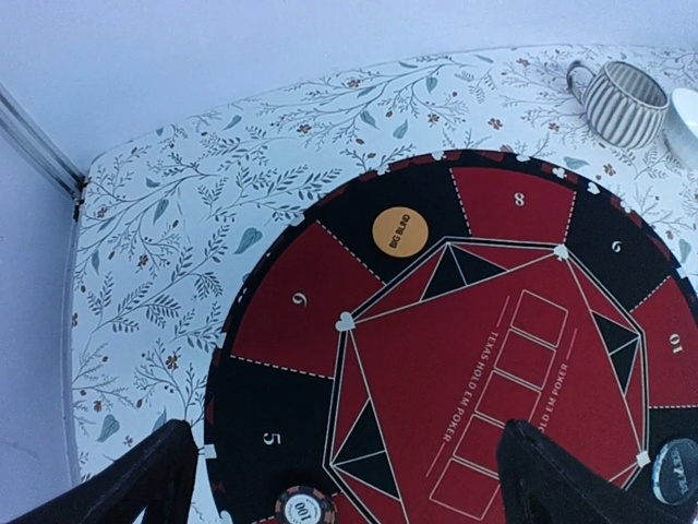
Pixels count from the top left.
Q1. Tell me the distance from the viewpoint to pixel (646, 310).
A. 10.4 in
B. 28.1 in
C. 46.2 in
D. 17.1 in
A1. A

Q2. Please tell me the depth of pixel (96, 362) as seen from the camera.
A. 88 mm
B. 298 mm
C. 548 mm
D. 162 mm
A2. B

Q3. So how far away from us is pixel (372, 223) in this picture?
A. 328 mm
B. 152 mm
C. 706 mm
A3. A

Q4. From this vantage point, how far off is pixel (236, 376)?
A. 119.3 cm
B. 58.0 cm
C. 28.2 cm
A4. C

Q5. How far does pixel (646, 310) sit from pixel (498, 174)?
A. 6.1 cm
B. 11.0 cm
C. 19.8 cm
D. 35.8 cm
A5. C

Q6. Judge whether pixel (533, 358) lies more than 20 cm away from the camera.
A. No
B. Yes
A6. B

